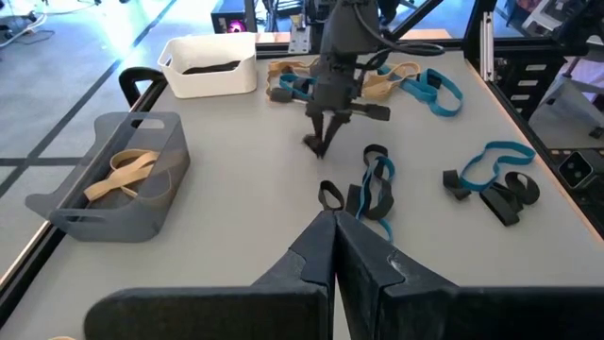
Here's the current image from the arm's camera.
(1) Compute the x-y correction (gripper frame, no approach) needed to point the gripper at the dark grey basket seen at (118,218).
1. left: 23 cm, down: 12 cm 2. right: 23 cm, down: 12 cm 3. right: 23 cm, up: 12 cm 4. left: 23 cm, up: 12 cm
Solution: 1.
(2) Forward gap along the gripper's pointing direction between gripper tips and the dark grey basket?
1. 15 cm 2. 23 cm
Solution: 2.
